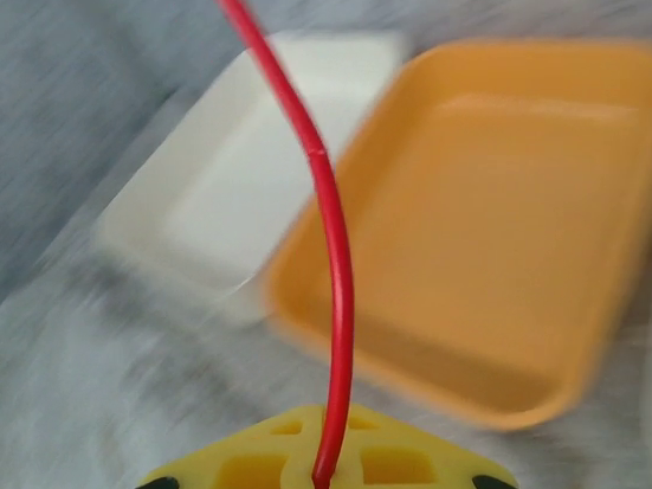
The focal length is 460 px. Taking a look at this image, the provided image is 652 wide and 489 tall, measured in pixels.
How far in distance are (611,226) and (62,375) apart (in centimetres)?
57.6

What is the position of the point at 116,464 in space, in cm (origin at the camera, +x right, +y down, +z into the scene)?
(-19.8, 20.8, 42.7)

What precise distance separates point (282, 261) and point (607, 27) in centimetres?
36.8

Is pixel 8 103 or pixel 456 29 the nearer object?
pixel 456 29

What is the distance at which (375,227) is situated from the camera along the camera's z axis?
1.532 ft

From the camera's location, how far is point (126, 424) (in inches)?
17.69

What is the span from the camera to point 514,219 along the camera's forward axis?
41.7 centimetres

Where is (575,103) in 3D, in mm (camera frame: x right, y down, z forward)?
(242, -137, 451)

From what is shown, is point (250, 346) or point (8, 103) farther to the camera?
point (8, 103)

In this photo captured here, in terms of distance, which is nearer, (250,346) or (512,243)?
(512,243)

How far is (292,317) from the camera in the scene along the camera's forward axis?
14.92 inches

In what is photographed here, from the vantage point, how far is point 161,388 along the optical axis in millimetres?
458

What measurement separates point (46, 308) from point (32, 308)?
28mm

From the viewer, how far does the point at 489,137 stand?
0.482 m

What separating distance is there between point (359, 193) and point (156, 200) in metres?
0.272

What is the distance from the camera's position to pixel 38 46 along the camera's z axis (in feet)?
2.239

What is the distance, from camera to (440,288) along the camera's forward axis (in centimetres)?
40.6

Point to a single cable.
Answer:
(335, 250)
